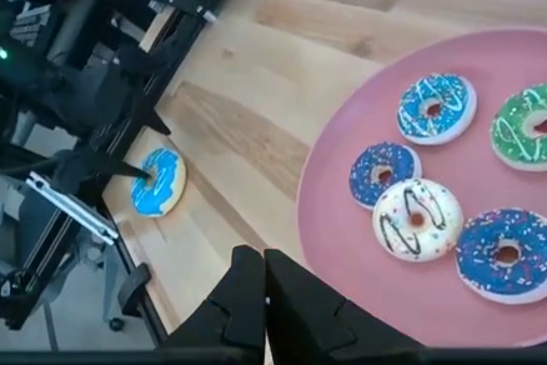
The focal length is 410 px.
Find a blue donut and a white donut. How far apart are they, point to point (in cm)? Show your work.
Blue donut: at (390, 158), depth ≈ 27.5 cm
White donut: at (417, 216), depth ≈ 24.1 cm
Gap across the image ≈ 3.8 cm
Depth gap = 27.5 - 24.1 = 3.4 cm
Total distance = √(gap across the image² + depth gap²) = √(3.8² + 3.4²) = 5.1 cm
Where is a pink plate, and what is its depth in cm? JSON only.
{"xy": [510, 59], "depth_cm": 24.3}
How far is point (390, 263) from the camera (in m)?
0.262
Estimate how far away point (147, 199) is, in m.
0.489
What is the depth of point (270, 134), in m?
0.402
